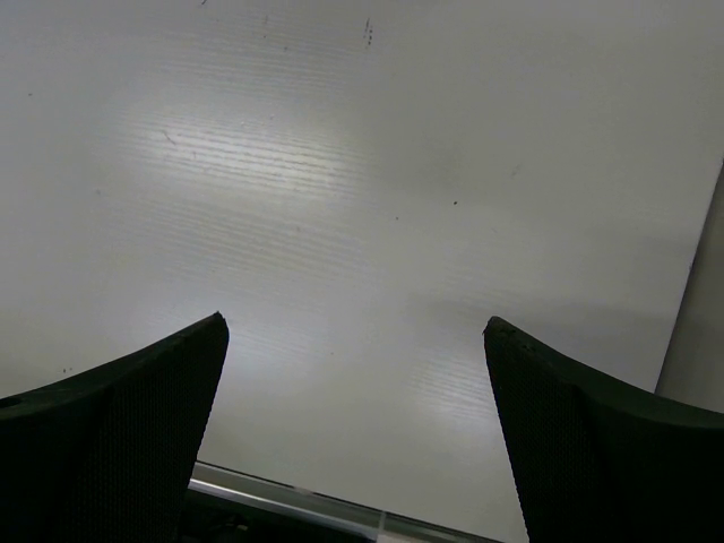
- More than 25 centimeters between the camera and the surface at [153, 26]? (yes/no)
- Yes.
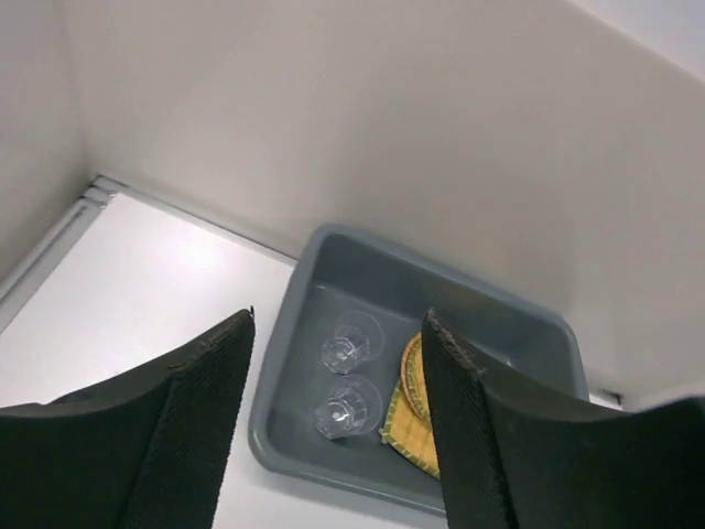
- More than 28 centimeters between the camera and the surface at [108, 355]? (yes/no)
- Yes.
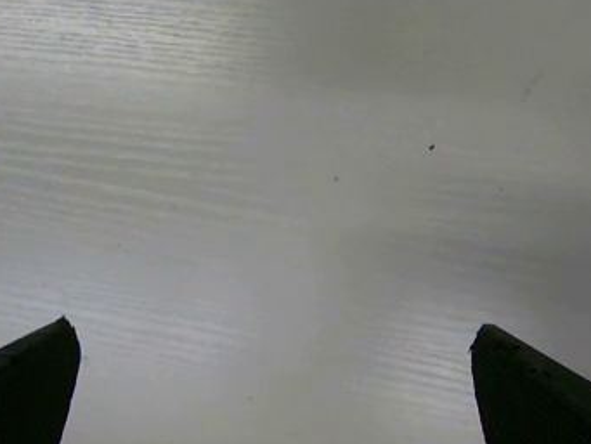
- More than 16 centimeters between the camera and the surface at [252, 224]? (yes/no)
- Yes.
